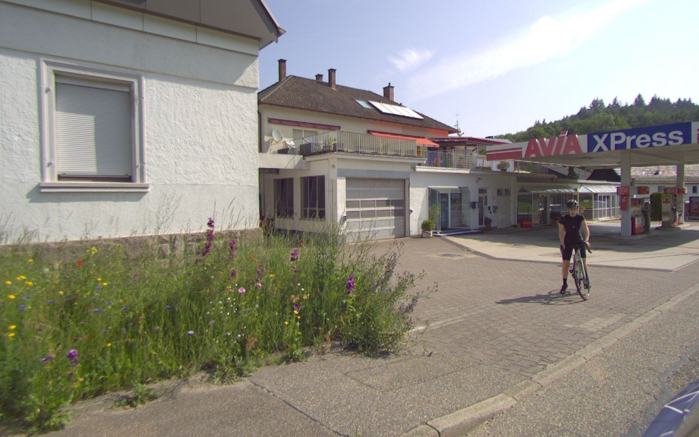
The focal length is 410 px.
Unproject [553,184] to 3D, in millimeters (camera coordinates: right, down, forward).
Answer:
(16049, -2561, 32054)

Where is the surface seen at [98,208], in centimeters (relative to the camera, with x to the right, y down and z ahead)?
(-380, -15, 618)

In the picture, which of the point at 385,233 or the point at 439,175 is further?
the point at 439,175

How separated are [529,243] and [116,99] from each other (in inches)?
653

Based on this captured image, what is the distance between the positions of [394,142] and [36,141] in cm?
1668

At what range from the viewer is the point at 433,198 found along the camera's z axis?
24088mm

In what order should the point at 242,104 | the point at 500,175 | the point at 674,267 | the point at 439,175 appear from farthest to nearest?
the point at 500,175
the point at 439,175
the point at 674,267
the point at 242,104

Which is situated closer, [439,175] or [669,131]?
[669,131]

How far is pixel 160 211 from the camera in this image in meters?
6.70

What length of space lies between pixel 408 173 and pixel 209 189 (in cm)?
1542

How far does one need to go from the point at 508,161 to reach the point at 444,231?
31.2ft

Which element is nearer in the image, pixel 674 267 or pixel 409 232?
pixel 674 267

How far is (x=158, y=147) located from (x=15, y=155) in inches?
72.1

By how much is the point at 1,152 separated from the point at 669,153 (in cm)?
3155

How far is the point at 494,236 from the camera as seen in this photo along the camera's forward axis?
2143 cm

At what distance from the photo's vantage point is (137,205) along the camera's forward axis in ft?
21.3

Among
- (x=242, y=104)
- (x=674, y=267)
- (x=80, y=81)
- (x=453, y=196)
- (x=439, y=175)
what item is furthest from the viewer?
(x=453, y=196)

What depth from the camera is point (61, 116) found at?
5.99 meters

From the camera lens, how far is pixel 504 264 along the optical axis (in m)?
12.3

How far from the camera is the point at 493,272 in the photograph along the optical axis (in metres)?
10.9

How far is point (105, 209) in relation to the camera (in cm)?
623

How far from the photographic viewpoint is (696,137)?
17727 millimetres

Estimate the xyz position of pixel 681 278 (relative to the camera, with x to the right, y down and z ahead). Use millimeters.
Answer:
(7069, 1232, 8761)
